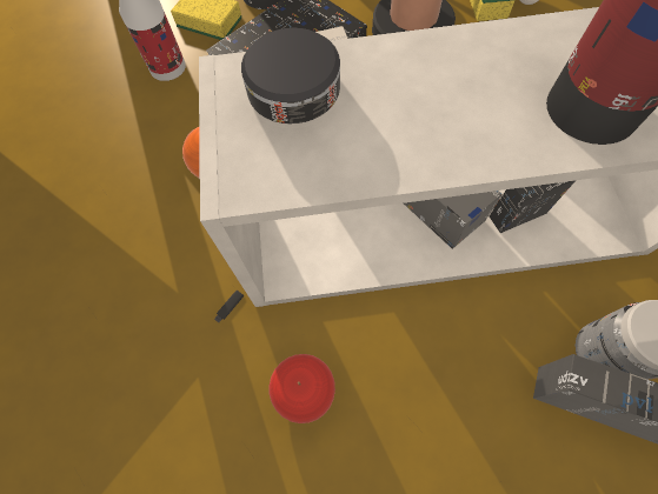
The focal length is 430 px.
What distance is the bottle near <148, 26> from the camera at? (in centimetres) 63.9 cm.
How far from the camera would you say point <409, 448> is? (in centimetres) 48.8 cm.
Between the can near <292, 75> and point <99, 42>, which is at greater depth? Point <99, 42>.
Between point <316, 333> and point <287, 86>, which is at greater depth? Point <316, 333>.
Find the depth of the plug near <228, 306>. (in centimetres) 55.7 cm.
Guess how far point <586, 439> is from the lens. (in centimetres) 48.7 cm.
How far is the can near <292, 75> to the bottle near <148, 26>? (in centimetres) 41.3 cm.
